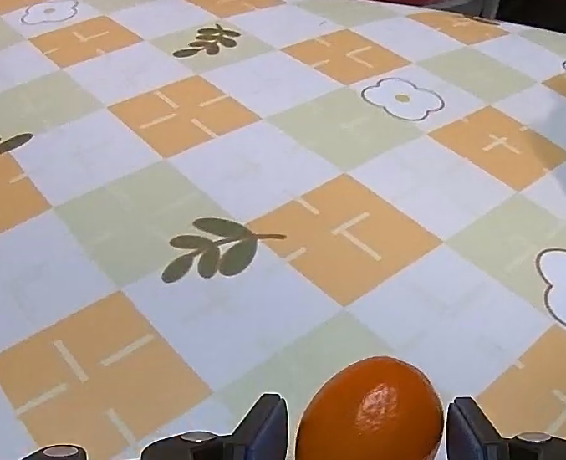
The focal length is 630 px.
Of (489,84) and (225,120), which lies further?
(489,84)

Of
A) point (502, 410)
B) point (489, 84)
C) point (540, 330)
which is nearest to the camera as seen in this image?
point (502, 410)

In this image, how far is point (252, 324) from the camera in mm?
210

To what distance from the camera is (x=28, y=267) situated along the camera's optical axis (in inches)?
8.79

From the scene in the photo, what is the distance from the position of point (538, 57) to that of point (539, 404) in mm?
274

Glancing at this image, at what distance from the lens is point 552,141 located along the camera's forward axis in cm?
30.4

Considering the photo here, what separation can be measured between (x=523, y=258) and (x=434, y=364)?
0.07 m

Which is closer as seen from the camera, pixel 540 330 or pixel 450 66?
pixel 540 330

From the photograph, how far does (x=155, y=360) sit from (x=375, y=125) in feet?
0.54

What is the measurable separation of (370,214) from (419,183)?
0.107 ft

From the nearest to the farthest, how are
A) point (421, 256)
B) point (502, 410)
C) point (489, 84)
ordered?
point (502, 410) < point (421, 256) < point (489, 84)

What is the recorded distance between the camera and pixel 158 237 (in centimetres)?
23.8

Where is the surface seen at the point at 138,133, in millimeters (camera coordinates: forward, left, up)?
(287, 68, 45)

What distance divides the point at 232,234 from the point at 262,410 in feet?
0.37

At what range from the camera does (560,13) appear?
4.127ft

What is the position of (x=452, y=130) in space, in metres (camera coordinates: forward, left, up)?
(0.303, -0.084, 0.050)

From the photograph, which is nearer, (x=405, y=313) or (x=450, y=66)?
(x=405, y=313)

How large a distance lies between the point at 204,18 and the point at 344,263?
0.23 m

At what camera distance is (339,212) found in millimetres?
254

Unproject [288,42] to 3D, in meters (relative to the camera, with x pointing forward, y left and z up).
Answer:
(0.366, -0.001, 0.113)

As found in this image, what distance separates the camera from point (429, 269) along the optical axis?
232mm

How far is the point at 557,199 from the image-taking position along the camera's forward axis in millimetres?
268

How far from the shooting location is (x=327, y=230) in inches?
9.66
